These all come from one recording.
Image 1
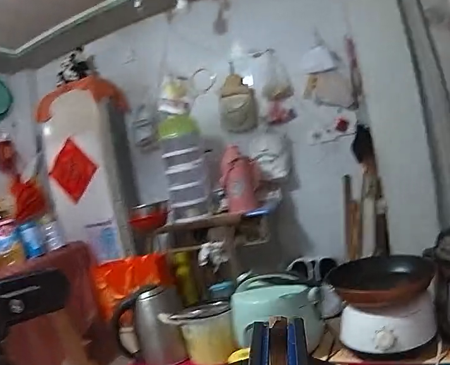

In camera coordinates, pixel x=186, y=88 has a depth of 8.4 feet.
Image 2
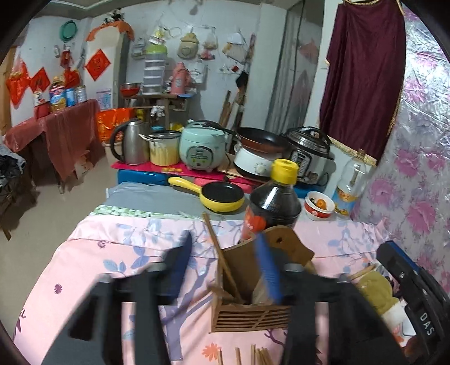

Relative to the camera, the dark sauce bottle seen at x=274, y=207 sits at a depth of 0.7 feet.
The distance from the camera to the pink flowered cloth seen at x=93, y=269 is 0.9 feet.
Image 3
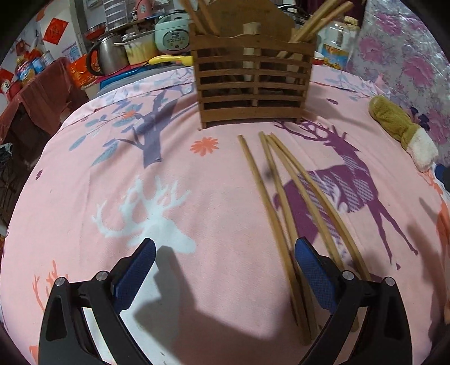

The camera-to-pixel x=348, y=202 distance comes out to 0.5 feet.
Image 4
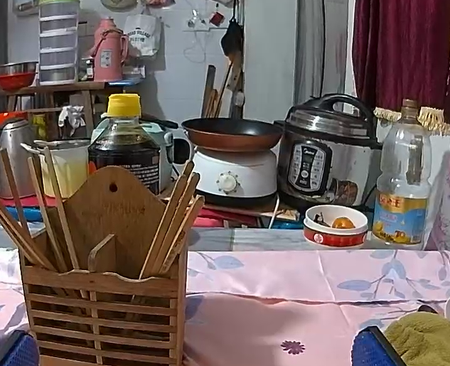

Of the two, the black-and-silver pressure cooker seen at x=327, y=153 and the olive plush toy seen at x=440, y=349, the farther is the black-and-silver pressure cooker.
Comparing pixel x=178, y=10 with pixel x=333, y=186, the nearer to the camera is pixel x=333, y=186.
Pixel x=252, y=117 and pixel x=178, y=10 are 2.7 feet apart.
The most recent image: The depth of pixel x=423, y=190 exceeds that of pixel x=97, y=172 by 1.1 feet.
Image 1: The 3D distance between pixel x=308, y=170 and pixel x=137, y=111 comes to 4.1 feet.
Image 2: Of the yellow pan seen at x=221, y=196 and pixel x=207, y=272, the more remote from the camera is the yellow pan seen at x=221, y=196.
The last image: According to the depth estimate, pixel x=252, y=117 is 7.6 feet from the camera.
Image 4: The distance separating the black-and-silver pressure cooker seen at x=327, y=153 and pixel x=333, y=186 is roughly 0.3 feet.
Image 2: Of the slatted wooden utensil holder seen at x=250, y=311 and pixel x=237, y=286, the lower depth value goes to the slatted wooden utensil holder seen at x=250, y=311.
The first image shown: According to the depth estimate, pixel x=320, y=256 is 7.8 feet from the camera.
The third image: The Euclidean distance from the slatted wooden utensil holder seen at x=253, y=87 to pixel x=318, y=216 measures 0.5 feet.
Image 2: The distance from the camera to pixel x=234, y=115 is 6.7 feet.
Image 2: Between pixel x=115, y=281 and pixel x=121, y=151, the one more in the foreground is pixel x=115, y=281.
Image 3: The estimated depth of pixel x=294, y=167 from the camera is 0.5 feet.
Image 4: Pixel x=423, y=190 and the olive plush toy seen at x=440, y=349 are 1.4 feet apart.
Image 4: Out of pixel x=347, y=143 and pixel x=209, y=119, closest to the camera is pixel x=347, y=143.
